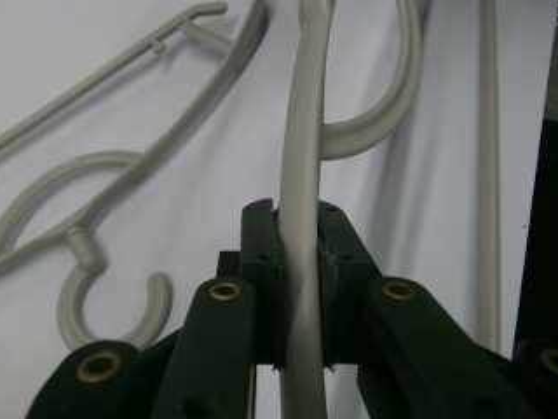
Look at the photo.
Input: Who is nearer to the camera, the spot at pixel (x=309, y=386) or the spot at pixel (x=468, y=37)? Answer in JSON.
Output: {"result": "spot at pixel (x=309, y=386)"}
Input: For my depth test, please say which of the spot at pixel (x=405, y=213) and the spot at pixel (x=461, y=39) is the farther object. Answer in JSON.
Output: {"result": "spot at pixel (x=461, y=39)"}
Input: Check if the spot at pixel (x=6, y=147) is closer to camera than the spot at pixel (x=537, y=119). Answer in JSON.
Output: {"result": false}
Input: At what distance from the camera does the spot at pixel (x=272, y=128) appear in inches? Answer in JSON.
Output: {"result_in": 9.5}
